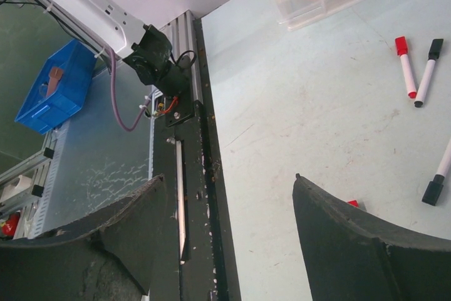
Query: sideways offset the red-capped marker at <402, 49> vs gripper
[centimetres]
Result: right 24.6 centimetres
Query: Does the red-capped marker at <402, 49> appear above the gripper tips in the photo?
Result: yes
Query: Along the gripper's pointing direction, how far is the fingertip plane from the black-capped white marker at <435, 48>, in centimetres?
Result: 25.0 centimetres
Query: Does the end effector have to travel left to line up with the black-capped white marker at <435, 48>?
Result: no
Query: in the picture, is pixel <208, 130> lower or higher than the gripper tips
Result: higher
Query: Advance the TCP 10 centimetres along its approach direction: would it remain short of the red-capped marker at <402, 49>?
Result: yes
